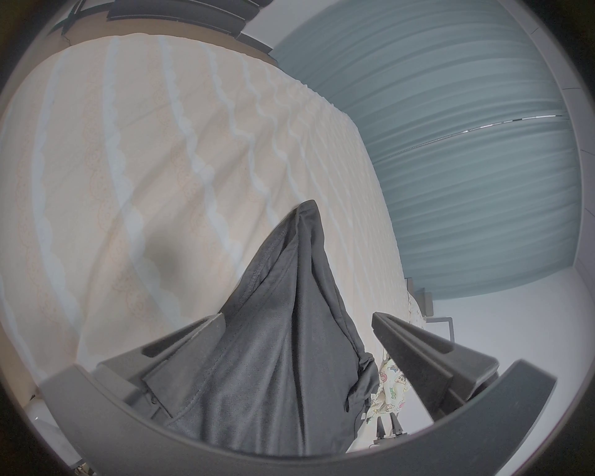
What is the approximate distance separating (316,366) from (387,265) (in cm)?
66.0

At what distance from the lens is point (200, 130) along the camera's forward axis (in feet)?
0.466

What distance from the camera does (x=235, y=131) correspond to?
0.583ft

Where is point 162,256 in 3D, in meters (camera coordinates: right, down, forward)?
(-0.104, 0.014, 0.103)

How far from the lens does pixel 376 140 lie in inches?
46.33

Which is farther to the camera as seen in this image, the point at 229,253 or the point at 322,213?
the point at 322,213

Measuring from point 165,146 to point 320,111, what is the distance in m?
0.531

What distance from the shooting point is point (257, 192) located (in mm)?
191

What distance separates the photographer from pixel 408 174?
1.165 meters

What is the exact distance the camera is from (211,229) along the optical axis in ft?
0.459

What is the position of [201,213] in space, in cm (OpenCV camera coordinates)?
(-8.7, -2.2, 13.4)

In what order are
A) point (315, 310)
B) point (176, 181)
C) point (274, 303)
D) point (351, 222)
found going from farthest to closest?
1. point (351, 222)
2. point (315, 310)
3. point (274, 303)
4. point (176, 181)

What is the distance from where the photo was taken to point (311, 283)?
0.228 metres

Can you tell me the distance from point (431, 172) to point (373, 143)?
56.0 centimetres

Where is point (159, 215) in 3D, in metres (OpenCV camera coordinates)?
(-0.111, -0.018, 0.105)

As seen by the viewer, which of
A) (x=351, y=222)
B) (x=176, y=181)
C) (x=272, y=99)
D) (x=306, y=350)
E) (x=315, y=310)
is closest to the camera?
(x=176, y=181)

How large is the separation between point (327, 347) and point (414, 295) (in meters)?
2.002

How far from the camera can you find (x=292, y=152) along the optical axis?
26.8 centimetres

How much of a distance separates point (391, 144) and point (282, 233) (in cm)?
146.4

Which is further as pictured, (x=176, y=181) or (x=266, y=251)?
(x=266, y=251)

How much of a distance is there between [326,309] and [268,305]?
0.125 meters

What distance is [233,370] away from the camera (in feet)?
0.381

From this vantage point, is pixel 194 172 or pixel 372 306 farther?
pixel 372 306
